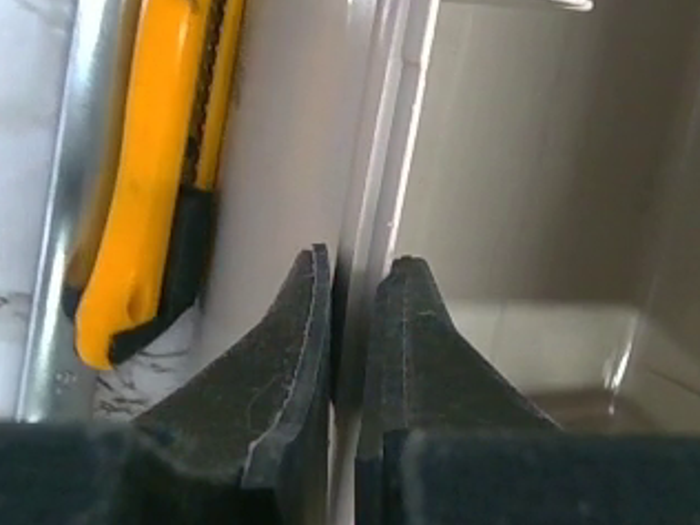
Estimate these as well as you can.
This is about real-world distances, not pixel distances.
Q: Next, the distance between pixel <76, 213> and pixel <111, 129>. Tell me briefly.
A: My estimate is 22 millimeters.
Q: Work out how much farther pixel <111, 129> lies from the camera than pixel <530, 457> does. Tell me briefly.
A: Approximately 180 millimeters.
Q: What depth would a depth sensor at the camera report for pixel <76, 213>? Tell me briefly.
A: The depth is 216 millimeters.
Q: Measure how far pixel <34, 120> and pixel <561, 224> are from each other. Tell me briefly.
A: Roughly 155 millimeters in a straight line.
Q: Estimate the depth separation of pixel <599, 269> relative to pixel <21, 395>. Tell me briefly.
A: Pixel <599, 269> is 53 millimeters farther back.
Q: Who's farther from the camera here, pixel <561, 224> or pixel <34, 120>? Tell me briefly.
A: The farther one is pixel <561, 224>.
